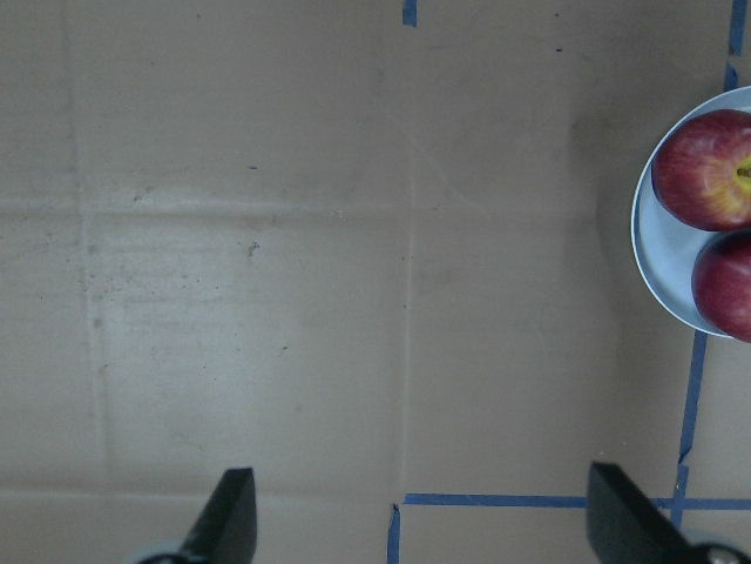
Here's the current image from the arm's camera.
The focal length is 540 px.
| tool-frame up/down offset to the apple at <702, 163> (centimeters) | up by 11.5 |
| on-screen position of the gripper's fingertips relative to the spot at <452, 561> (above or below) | above |
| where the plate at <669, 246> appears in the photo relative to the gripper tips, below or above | above |
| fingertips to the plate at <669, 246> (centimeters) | right by 20.8, then up by 6.2, then forward by 25.6 |
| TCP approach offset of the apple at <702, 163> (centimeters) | 19.0 |
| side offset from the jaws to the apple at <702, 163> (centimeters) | right by 19.1 |
